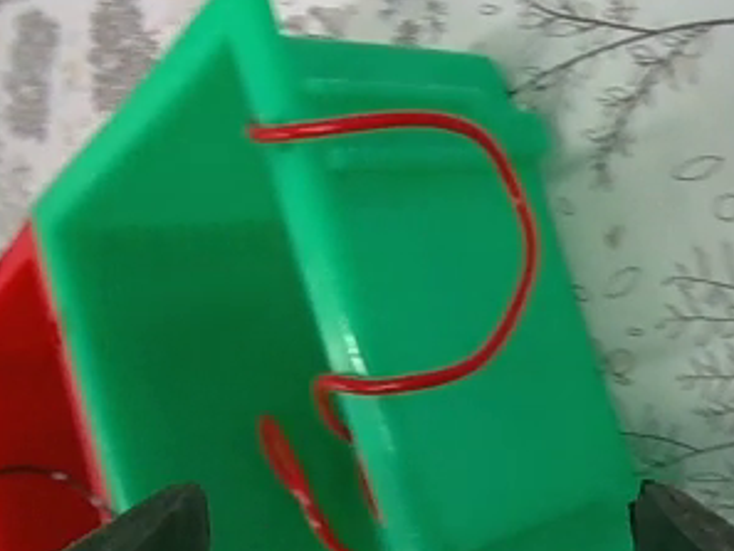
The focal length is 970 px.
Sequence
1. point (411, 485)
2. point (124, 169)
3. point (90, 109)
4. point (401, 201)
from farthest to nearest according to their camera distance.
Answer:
point (90, 109) > point (124, 169) > point (401, 201) > point (411, 485)

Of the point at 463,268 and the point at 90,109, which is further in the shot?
the point at 90,109

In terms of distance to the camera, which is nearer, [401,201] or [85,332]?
[401,201]

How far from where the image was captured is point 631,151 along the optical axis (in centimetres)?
21.9

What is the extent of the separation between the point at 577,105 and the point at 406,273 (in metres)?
0.070

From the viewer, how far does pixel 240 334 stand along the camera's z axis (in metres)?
0.291

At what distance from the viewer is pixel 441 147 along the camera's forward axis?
208 mm

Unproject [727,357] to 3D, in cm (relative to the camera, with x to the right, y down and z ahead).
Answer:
(7.8, 1.8, 20.4)

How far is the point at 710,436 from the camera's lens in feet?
0.684

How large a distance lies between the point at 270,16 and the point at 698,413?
12.3 centimetres

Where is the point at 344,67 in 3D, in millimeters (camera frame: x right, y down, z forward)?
(-4, -41, 200)

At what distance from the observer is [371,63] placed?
21.0 cm

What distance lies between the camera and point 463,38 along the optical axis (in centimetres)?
25.7

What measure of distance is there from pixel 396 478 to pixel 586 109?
0.344ft

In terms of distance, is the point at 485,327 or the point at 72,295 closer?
the point at 485,327

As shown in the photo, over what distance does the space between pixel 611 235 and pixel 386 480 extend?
3.48 inches

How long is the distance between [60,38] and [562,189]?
0.282 m

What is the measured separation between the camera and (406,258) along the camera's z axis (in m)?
0.192

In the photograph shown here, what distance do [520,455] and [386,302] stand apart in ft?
0.143

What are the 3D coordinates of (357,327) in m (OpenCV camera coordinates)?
(-0.002, 0.010, 0.177)

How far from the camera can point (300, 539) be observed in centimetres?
27.6

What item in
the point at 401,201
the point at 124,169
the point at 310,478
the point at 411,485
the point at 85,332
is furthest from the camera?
the point at 310,478

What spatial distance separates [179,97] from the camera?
21.6 cm
